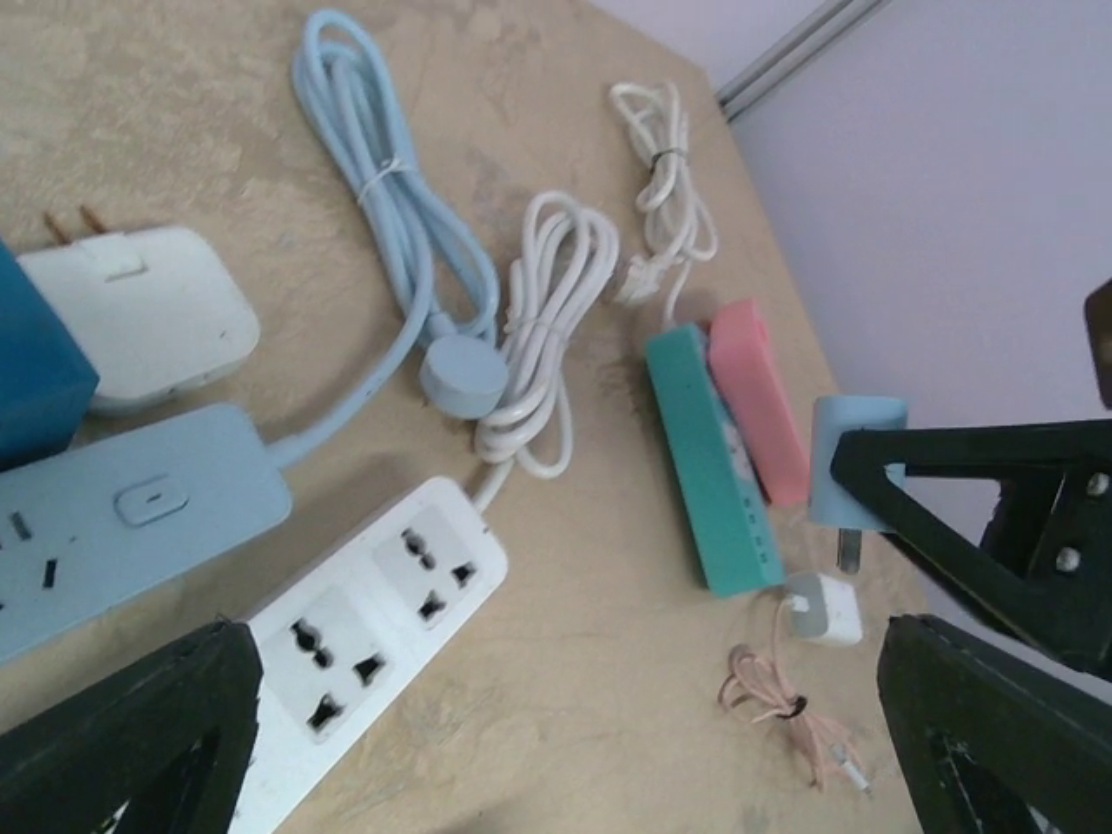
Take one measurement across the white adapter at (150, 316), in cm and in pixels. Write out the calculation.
Physical size ≈ 5.8 cm
Endpoints: (109, 233), (187, 390)
Size in the image = √((187 − 109)² + (390 − 233)²) = 175 px
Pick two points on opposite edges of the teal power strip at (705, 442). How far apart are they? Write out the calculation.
Physical size ≈ 15.4 cm
Endpoints: (673, 331), (749, 589)
Size in the image = √((749 − 673)² + (589 − 331)²) = 269 px
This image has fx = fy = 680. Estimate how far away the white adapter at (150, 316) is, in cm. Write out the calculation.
Depth = focal length × physical size ÷ size in the image = 680 × 5.8 ÷ 175 = 22.5 cm
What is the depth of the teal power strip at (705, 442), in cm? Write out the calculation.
Depth = focal length × physical size ÷ size in the image = 680 × 15.4 ÷ 269 = 38.9 cm
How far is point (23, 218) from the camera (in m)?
0.223
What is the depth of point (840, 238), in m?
0.699
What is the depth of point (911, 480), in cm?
64.4
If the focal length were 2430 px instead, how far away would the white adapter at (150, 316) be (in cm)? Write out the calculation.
Depth = focal length × physical size ÷ size in the image = 2430 × 5.8 ÷ 175 = 80.5 cm
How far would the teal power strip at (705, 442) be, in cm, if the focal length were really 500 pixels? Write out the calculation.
Depth = focal length × physical size ÷ size in the image = 500 × 15.4 ÷ 269 = 28.6 cm
